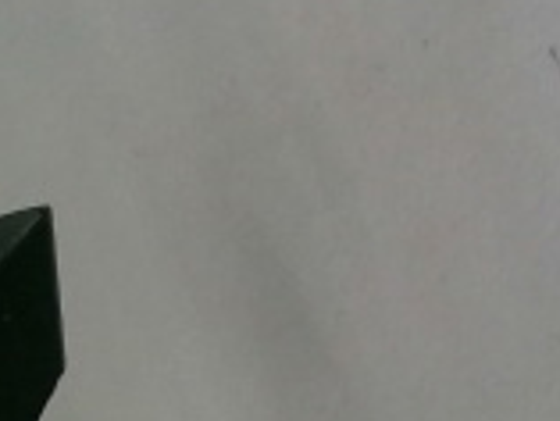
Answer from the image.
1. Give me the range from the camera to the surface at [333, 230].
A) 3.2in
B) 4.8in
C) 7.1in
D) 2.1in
C)
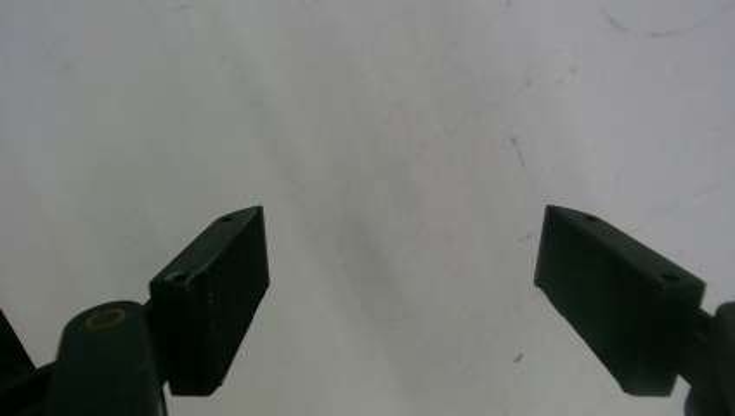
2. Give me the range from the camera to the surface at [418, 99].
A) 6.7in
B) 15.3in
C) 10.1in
A)
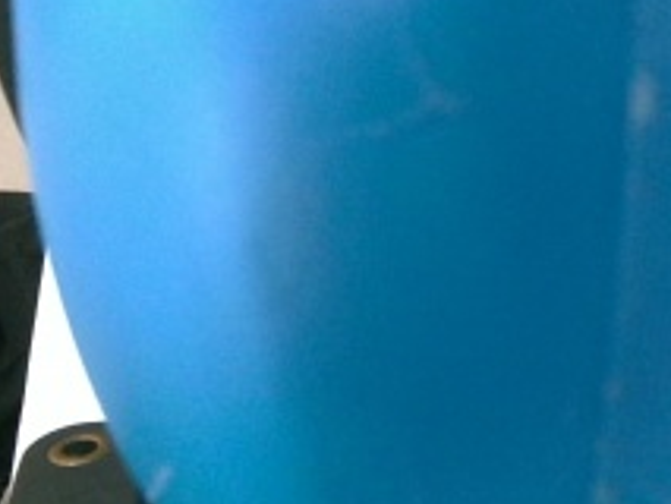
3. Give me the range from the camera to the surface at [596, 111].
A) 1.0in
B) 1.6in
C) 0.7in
B)
